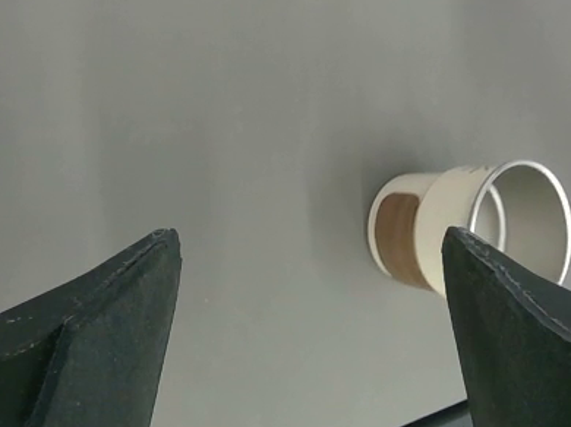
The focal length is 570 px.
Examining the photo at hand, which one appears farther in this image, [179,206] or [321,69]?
[321,69]

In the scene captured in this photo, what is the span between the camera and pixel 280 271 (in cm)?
30.0

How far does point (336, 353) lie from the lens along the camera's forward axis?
12.66 inches

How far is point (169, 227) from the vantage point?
269 mm

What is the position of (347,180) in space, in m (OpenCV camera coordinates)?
(0.035, -0.019, 0.319)

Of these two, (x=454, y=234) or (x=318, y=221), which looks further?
(x=318, y=221)

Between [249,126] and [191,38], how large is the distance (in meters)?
0.051

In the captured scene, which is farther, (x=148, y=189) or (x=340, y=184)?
(x=340, y=184)

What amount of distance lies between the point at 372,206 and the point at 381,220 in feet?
0.047

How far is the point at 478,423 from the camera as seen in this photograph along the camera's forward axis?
12.1 cm

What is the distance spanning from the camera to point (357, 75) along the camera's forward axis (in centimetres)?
31.7

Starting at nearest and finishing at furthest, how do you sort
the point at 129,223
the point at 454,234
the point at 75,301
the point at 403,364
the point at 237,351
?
1. the point at 75,301
2. the point at 454,234
3. the point at 129,223
4. the point at 237,351
5. the point at 403,364

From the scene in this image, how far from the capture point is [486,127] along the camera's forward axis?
0.374m

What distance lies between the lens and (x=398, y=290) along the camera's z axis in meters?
0.342

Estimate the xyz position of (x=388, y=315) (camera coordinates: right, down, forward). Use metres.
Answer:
(0.061, 0.059, 0.339)

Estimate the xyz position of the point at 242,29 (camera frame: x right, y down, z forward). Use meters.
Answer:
(-0.021, -0.092, 0.280)

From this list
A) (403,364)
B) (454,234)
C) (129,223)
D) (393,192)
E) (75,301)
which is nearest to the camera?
(75,301)

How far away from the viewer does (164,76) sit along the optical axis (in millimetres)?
263

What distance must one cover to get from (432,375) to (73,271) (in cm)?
22.6

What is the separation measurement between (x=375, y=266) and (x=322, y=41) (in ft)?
0.430

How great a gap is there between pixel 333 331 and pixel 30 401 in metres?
0.254

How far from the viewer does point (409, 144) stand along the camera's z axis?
1.114 feet
